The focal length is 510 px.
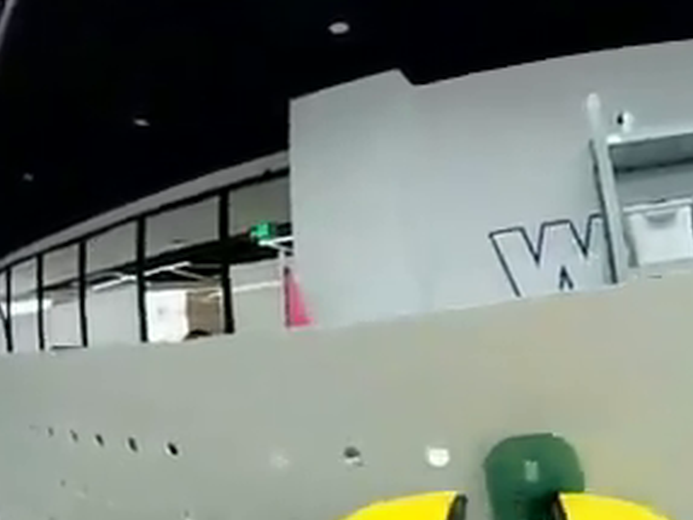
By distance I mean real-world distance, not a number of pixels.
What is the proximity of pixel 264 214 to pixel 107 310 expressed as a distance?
1992 millimetres

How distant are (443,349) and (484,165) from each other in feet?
8.80

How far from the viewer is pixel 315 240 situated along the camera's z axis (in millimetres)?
2856

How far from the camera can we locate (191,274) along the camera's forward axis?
408.5 centimetres

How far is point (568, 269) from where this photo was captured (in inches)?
94.45

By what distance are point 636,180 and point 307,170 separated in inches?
71.32

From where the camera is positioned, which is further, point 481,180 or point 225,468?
point 481,180

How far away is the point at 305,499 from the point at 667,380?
0.361 feet

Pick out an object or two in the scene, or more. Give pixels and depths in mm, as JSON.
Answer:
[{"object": "green hook", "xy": [532, 482], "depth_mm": 111}]

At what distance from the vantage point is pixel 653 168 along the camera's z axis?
2.10 m

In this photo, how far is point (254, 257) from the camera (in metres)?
3.82

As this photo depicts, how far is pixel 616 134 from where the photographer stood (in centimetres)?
181.7

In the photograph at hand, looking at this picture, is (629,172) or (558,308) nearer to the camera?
(558,308)

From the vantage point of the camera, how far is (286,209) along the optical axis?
12.150ft

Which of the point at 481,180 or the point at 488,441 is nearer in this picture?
the point at 488,441

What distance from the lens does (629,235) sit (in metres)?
1.75

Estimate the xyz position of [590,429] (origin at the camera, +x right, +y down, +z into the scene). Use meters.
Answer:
(0.058, 0.043, 0.111)

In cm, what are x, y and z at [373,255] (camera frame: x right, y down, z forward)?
(14.0, -2.5, 269.6)
